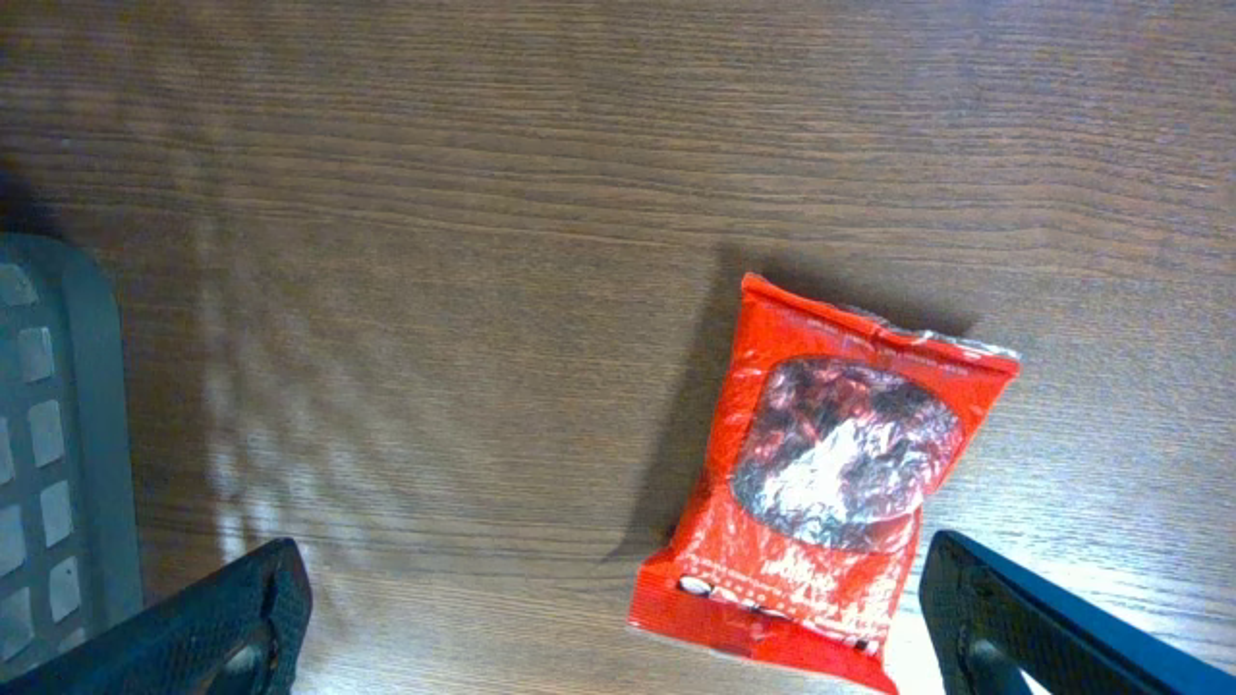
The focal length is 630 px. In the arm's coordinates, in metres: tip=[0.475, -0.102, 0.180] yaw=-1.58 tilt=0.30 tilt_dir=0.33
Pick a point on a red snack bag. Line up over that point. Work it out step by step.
Red snack bag: at (856, 396)
Where the gripper would land: (662, 351)
Gap right in the image ≈ 0.078 m
Gap up in the image ≈ -0.010 m
Image right, in the arm's axes = (cos(yaw), sin(yaw)) = (cos(-1.58), sin(-1.58)) = (-0.009, -1.000)
Image up, in the arm's axes = (-sin(yaw), cos(yaw)) = (1.000, -0.009)
Move = gap right × image right + gap up × image up = 0.078 × (-0.009, -1.000) + (-0.010) × (1.000, -0.009) = (-0.011, -0.078) m
Goal = tip + move = (0.475, -0.102) + (-0.011, -0.078) = (0.464, -0.180) m
Distance to move = √((-0.011)² + (-0.078)²) = 0.079 m
Lined up before moving (within 0.02 m)? 0.079 ≥ 0.02, so no
